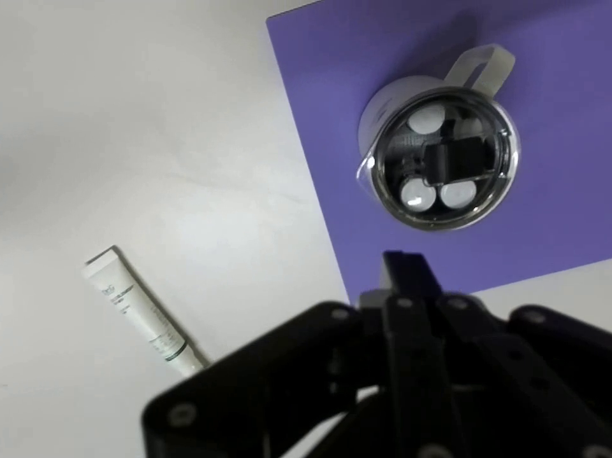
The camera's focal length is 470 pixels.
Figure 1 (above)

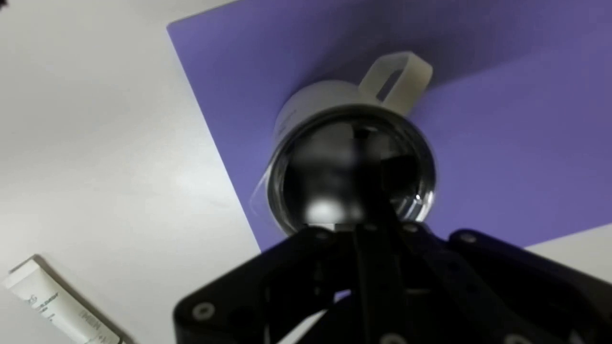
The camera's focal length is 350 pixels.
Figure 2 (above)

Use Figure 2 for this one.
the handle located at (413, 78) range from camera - 176 mm
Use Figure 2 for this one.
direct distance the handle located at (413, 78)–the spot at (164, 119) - 176 mm
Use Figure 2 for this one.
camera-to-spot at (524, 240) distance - 310 mm
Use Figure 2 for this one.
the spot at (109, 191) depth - 274 mm
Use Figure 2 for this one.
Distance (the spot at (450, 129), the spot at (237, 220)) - 184 mm
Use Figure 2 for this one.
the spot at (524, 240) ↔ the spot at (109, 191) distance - 350 mm
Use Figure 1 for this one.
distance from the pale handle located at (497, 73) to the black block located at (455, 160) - 55 mm
